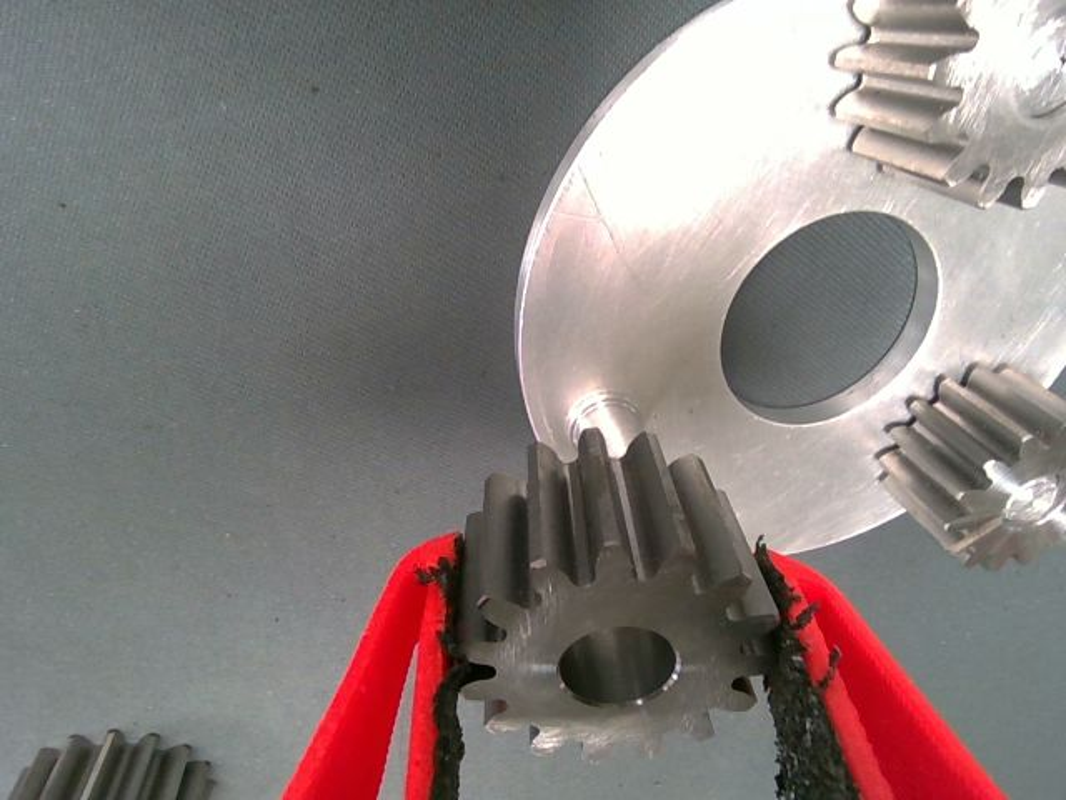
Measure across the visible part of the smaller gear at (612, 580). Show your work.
Actual size ≈ 4.2 cm
Edge pixels: (601, 434), (625, 738)
Apparent size = √((625 − 601)² + (738 − 434)²) = 305 px
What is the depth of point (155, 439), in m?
0.14
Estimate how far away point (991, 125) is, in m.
0.10
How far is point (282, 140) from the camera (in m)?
0.12
